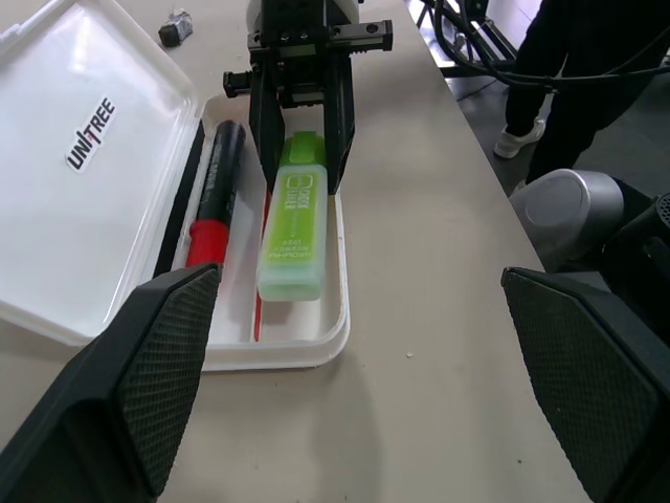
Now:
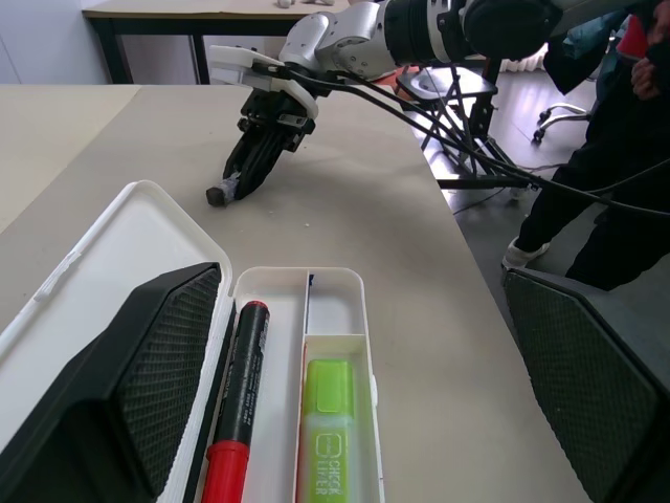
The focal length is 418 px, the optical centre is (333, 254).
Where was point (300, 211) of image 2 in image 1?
hidden
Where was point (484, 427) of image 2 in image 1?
[454, 204]
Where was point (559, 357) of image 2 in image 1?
on the gripper
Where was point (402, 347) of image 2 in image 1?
[377, 151]
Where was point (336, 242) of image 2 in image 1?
hidden
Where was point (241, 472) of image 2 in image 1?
[223, 245]
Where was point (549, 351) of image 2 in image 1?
on the gripper
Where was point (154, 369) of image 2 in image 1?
on the gripper
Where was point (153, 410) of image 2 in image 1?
on the gripper
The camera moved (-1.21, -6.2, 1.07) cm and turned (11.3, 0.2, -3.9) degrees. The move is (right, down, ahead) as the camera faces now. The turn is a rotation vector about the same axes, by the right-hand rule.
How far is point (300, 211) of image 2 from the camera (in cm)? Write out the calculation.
Same point in image 1: hidden, so can't triangulate
Depth by eye: about 35.4 cm
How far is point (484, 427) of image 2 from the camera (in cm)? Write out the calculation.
Same point in image 1: (454, 204)
Lens distortion: small
Corrected for the turn = (454, 204) rotated by (-11.3, -0.2, 3.9) degrees = (452, 295)
Disparity in y = 295 - 427 = -132 px
Pixels from centre = 295 - 254 = 41 px
Depth = (focal length * move down - pixels from centre * move ahead) / disparity = (418 * (-6.2) - 41 * 1.07) / (-132) = (-2591.6 - 43.87) / (-132) = -2635.47 / (-132) = 20.0 cm
